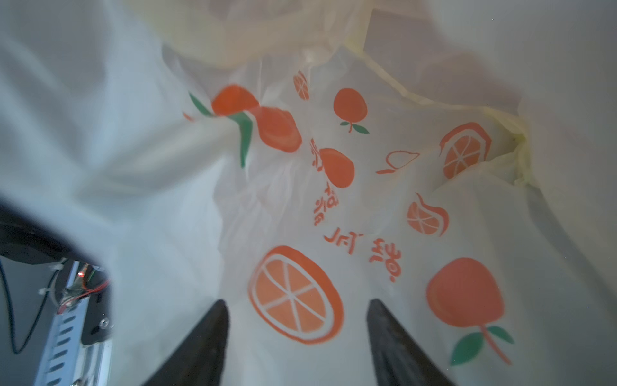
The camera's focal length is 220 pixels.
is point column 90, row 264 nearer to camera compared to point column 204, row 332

nope

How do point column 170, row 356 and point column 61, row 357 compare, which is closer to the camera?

point column 170, row 356

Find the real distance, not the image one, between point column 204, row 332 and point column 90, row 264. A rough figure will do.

317 mm

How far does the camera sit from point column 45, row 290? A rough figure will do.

270 mm

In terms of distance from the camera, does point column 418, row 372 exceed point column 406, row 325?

nope

